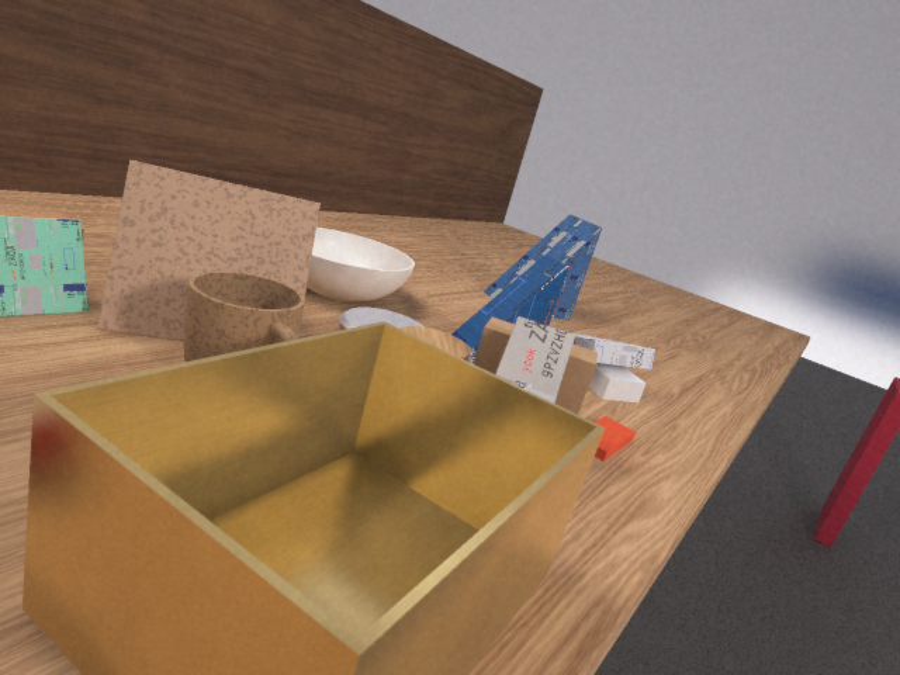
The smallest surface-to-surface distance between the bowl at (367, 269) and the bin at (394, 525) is 274 millimetres.
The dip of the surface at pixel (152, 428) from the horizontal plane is 90 degrees.
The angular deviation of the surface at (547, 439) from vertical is 0 degrees.
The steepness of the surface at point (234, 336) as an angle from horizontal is 88 degrees.
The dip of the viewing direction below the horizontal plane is 18 degrees.
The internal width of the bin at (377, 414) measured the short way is 138 millimetres.
